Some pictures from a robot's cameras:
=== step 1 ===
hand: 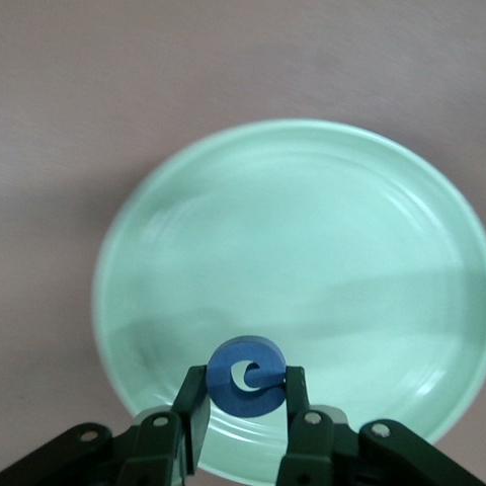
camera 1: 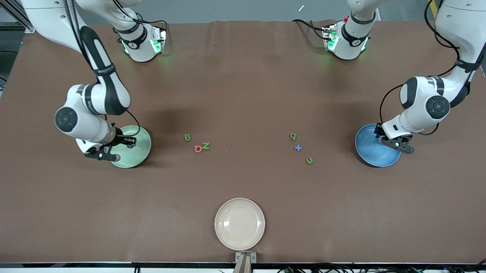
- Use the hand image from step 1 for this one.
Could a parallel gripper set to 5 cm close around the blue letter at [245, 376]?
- Yes
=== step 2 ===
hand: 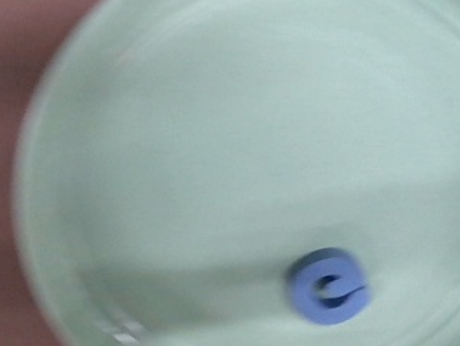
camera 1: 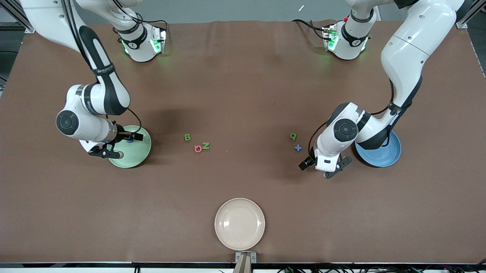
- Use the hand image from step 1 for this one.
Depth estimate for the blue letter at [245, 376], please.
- 14.5 cm, roughly.
